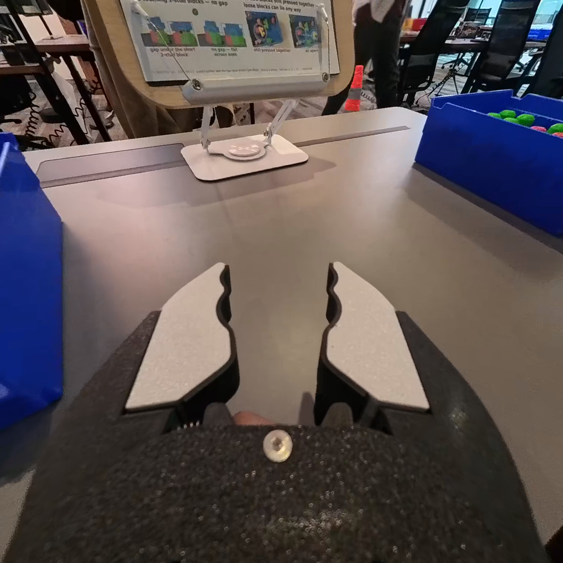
* **the table at (274, 231) depth from viewpoint:** 12.5in.
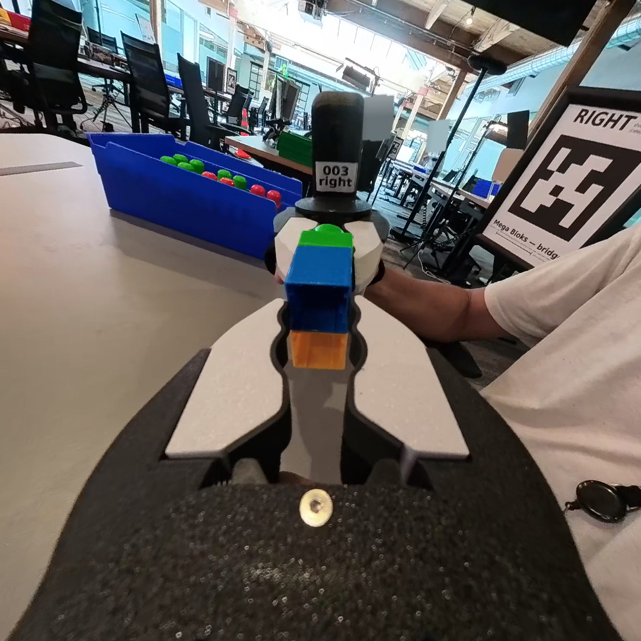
* **the grey table at (104, 312) depth from viewpoint:** 10.7in.
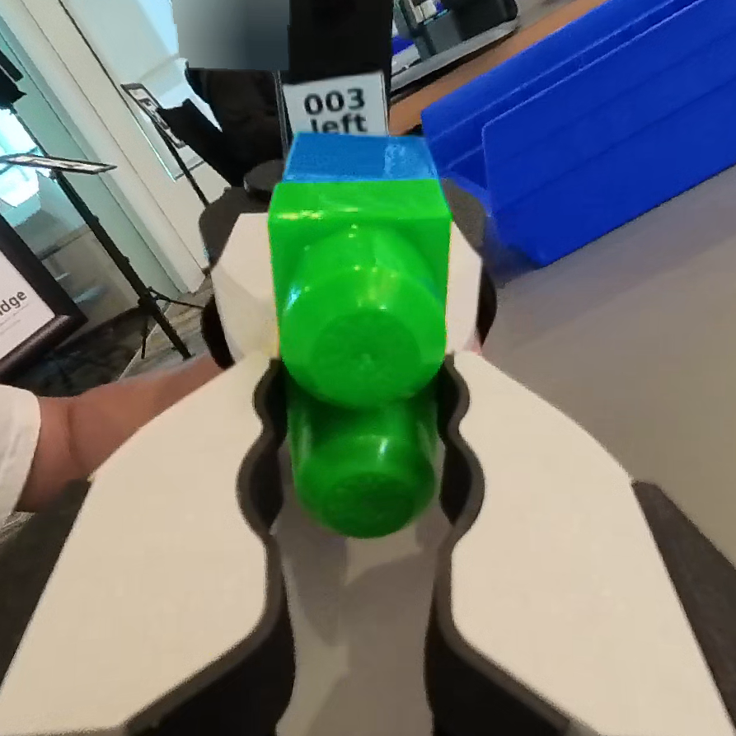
* **the green block at (360, 349) depth from viewpoint:** 4.2in.
